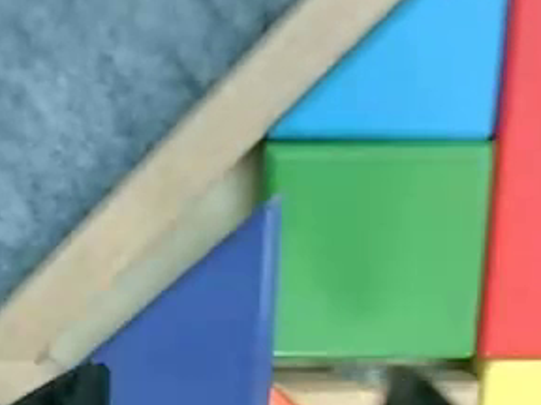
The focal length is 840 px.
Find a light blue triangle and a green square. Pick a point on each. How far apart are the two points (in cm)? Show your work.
Light blue triangle: at (419, 44), depth ≈ 12.5 cm
Green square: at (372, 252), depth ≈ 13.3 cm
Difference across the image ≈ 3.1 cm
Depth difference = 13.3 - 12.5 = 0.8 cm
Straight-line distance = √(difference across the image² + depth difference²) = √(3.1² + 0.8²) = 3.2 cm
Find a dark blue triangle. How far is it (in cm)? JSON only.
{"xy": [194, 402], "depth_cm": 13.2}
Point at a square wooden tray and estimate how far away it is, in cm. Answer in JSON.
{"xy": [166, 222], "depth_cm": 13.3}
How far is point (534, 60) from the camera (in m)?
0.126
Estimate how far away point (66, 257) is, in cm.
13.5
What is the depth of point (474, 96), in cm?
12.7
